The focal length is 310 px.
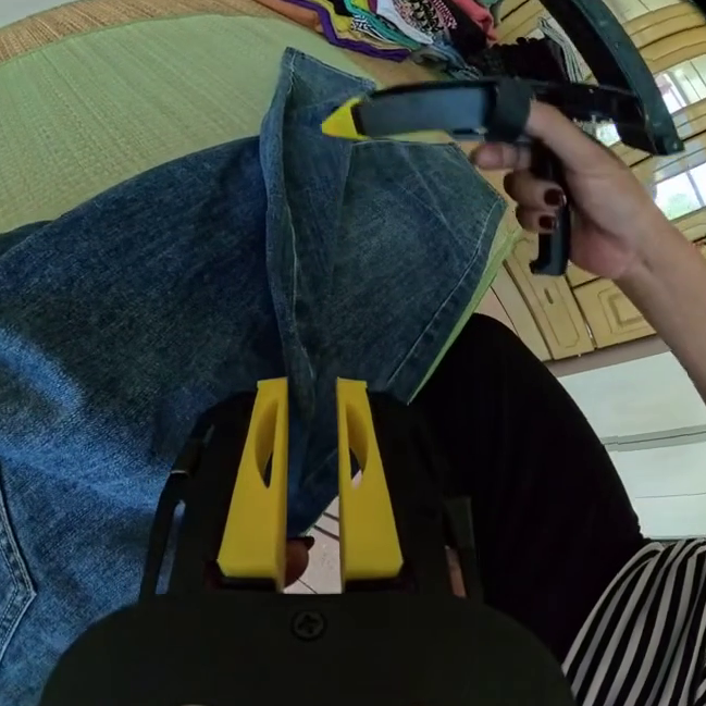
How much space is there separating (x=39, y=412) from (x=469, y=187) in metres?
0.75

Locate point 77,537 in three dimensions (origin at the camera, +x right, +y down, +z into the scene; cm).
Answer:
(-18.2, 11.9, 12.3)

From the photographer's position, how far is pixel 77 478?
0.14m

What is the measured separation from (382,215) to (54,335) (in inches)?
14.82

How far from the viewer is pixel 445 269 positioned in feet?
1.38

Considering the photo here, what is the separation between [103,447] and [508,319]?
2.21 m

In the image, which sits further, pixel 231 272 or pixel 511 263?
pixel 511 263

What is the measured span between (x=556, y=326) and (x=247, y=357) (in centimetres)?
210.7

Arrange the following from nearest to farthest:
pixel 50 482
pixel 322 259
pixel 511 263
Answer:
pixel 50 482 < pixel 322 259 < pixel 511 263

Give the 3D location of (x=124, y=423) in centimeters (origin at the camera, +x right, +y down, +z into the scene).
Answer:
(-15.0, 4.3, 16.1)

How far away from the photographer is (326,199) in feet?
1.03

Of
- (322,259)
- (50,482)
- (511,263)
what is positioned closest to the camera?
(50,482)

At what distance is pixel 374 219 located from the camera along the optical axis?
0.38m

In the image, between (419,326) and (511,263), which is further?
(511,263)

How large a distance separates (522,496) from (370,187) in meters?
0.45

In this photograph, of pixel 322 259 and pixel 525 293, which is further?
pixel 525 293

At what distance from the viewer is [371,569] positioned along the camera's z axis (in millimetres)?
58

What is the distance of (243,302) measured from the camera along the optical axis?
0.793 ft

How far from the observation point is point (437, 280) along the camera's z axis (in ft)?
1.32

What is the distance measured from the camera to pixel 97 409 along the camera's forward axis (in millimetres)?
151

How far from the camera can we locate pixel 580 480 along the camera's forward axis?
12.81 inches

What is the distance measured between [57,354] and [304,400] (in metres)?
0.19

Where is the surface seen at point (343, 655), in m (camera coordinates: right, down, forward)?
(0.000, 0.052, 0.036)
